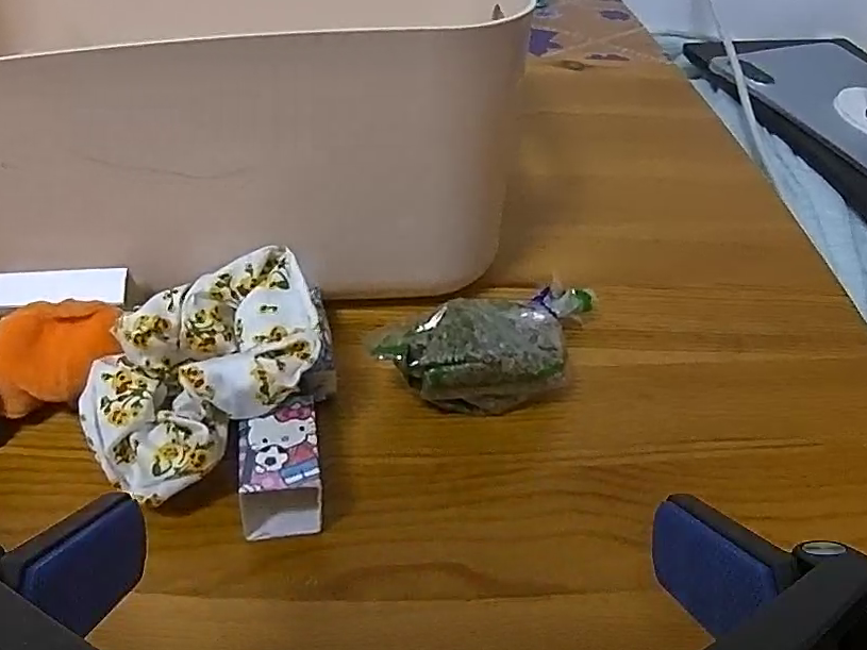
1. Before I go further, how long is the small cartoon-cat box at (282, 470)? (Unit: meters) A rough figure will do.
About 0.04 meters.
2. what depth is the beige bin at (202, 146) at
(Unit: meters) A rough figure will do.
About 0.25 meters.
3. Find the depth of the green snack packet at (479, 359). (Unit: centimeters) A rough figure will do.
About 26 centimeters.
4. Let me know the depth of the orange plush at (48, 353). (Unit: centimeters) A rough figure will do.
About 25 centimeters.
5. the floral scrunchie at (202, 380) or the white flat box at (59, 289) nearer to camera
The floral scrunchie.
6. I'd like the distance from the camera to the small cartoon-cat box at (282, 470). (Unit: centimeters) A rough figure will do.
About 22 centimeters.
